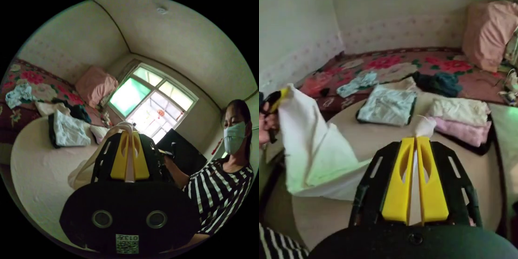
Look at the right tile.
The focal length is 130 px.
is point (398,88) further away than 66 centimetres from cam yes
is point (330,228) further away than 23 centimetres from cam yes
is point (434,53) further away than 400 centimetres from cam no
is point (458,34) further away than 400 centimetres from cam no
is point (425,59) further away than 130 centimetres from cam yes
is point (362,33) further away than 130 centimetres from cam yes
